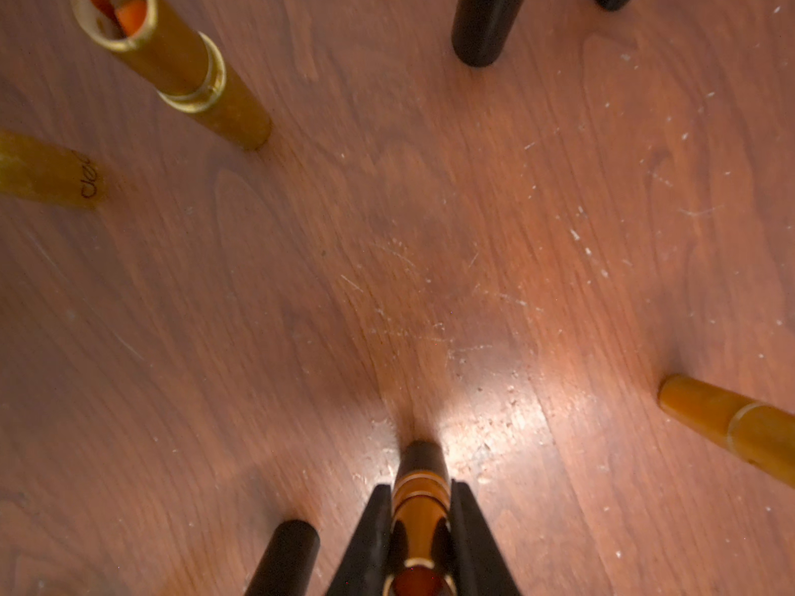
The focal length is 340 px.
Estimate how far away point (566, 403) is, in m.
0.14
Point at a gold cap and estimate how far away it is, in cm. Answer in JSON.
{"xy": [44, 173], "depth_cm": 10.7}
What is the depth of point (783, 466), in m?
0.10
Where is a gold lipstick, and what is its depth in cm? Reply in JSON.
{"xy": [129, 21], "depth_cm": 7.4}
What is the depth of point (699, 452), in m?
0.15
